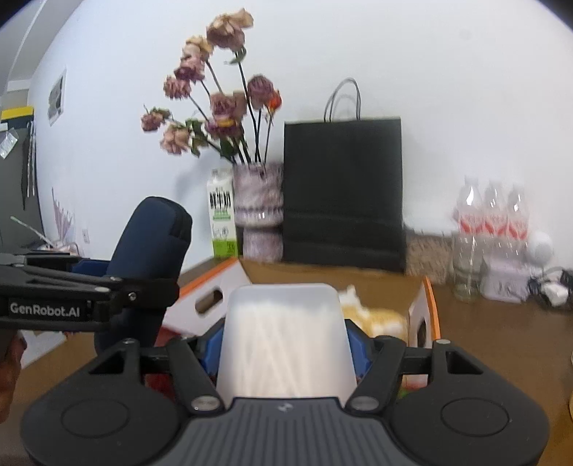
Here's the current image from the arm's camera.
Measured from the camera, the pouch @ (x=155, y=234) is 6 inches away.
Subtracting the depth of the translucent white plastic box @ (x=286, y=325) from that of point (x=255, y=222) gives 20 inches.
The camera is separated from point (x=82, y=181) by 47 inches.
